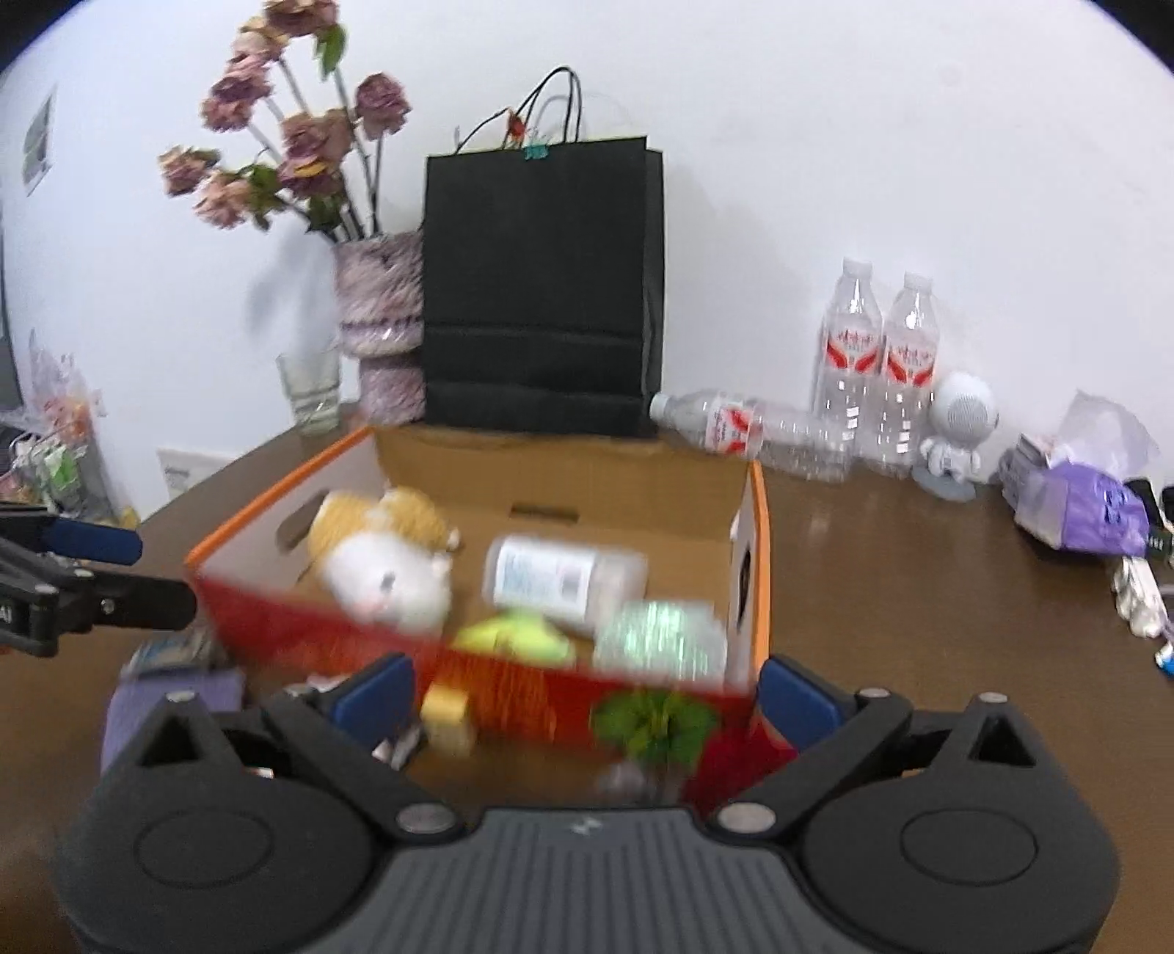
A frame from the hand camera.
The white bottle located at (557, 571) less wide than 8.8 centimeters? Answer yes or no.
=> yes
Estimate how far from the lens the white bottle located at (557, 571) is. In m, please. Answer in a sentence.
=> From the viewpoint of this photo, the white bottle located at (557, 571) is 0.307 meters away.
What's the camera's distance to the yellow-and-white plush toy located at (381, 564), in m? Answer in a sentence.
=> The depth of the yellow-and-white plush toy located at (381, 564) is 0.300 meters.
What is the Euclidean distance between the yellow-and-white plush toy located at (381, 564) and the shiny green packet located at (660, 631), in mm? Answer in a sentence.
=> Taking depth into account, the yellow-and-white plush toy located at (381, 564) and the shiny green packet located at (660, 631) are 163 millimeters apart.
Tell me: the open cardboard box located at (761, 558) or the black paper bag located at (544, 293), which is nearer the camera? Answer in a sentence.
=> Of the open cardboard box located at (761, 558) and the black paper bag located at (544, 293), nearest the camera position is the open cardboard box.
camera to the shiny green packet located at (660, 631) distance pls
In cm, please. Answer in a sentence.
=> The z-distance from the camera to the shiny green packet located at (660, 631) is 25.5 centimeters.
